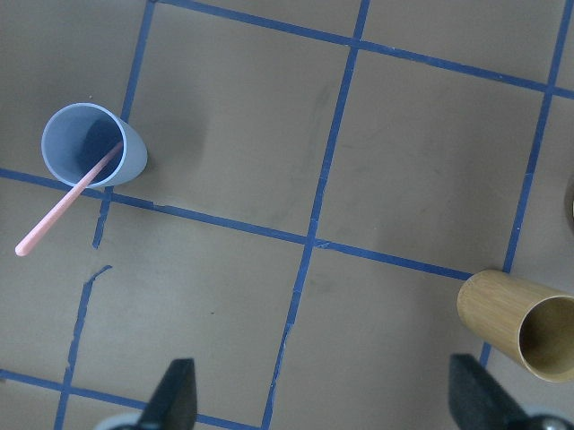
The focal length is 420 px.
* **the pink chopstick at x=34, y=236 lateral offset from jaws:** left: 20.2 cm
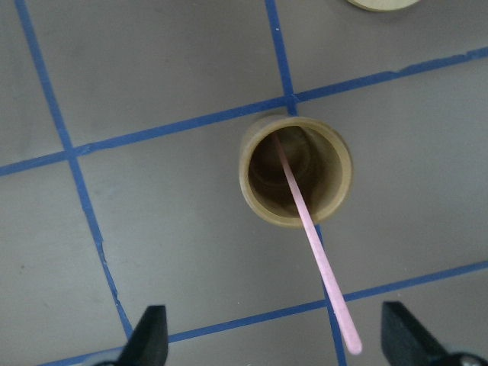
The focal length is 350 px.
* **the pink chopstick at x=348, y=329 lateral offset from jaws:** right: 4.4 cm
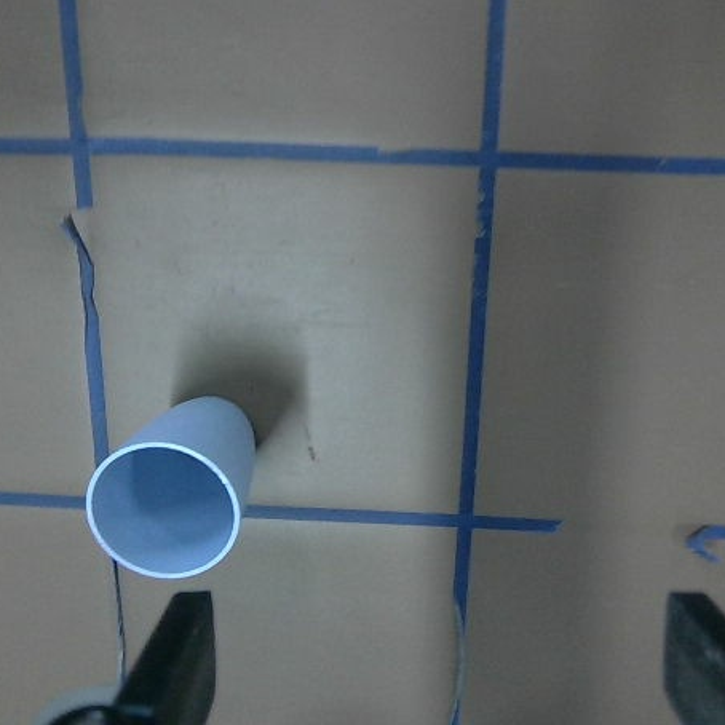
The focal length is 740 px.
* **the light blue cup at x=168, y=497 lateral offset from jaws:** left: 14.1 cm
